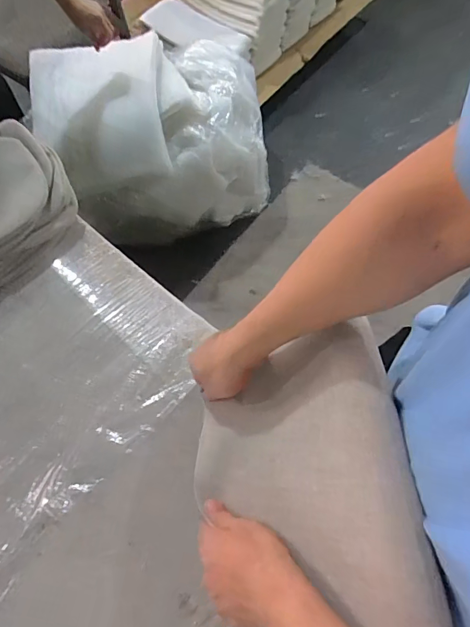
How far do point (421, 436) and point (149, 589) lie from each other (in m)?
0.37

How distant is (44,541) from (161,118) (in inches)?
42.45

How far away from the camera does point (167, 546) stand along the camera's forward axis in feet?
1.65

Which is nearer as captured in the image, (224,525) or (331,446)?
(331,446)

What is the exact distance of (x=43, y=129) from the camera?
1.14m

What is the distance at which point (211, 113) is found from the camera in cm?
123.3

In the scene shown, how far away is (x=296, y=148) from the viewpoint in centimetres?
168.7

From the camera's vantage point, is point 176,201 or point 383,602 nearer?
point 383,602

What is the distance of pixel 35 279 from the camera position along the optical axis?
0.63 meters

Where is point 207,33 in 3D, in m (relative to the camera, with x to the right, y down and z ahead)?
(-0.112, -1.145, 1.613)

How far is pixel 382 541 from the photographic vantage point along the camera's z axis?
350 millimetres

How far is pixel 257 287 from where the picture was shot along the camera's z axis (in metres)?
1.50

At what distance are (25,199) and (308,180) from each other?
1.29 m

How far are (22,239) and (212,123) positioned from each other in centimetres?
82.2

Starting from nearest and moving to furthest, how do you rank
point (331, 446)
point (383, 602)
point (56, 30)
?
point (383, 602)
point (331, 446)
point (56, 30)

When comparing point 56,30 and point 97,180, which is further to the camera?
point 56,30

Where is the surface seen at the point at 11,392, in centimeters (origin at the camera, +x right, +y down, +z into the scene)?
(-31.3, 11.0, 55.2)

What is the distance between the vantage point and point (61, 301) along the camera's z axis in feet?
2.02

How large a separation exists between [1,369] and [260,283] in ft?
3.44

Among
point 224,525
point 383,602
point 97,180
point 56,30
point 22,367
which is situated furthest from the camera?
point 56,30

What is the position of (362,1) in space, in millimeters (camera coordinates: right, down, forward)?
(620, -1532, 2001)

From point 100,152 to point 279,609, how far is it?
3.703 ft

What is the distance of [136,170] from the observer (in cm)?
117.5
